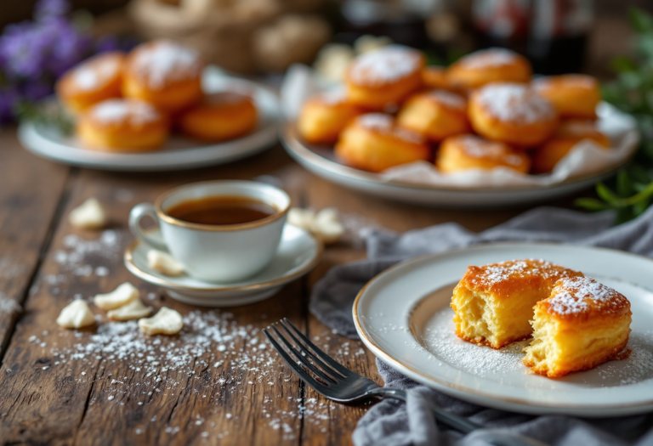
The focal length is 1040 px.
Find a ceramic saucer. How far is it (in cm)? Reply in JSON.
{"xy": [233, 292], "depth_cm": 72.9}
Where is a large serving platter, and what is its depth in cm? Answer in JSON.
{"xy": [173, 146], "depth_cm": 101.7}
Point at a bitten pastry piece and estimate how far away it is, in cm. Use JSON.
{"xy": [502, 300], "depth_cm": 65.2}
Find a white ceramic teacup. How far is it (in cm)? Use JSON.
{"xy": [216, 239], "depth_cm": 72.5}
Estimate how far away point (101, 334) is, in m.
0.71
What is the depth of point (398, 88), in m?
0.94
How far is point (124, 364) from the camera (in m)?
0.68
